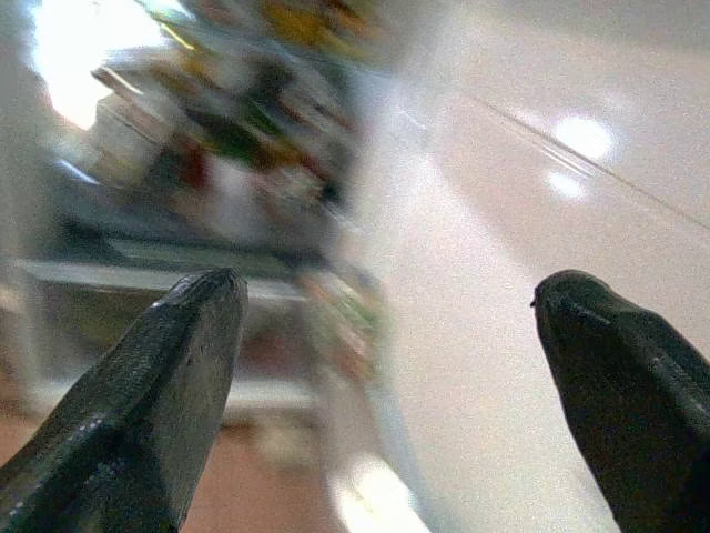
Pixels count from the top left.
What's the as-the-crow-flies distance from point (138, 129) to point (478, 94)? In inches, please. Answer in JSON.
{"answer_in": 19.7}
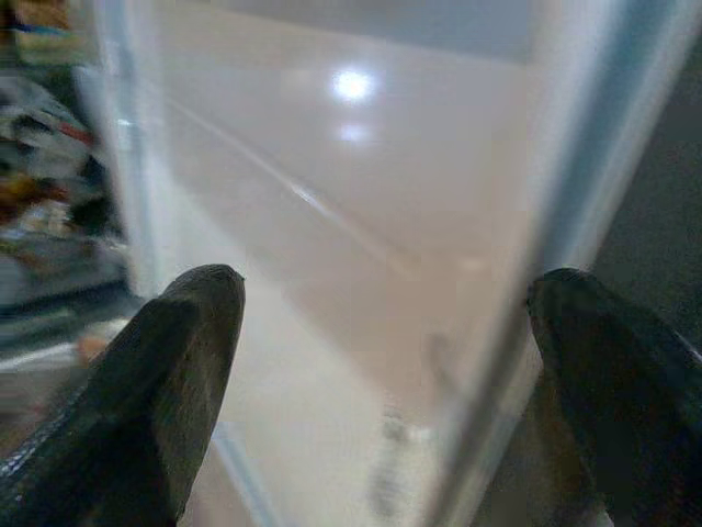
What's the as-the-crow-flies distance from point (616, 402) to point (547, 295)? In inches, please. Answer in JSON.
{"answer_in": 1.1}
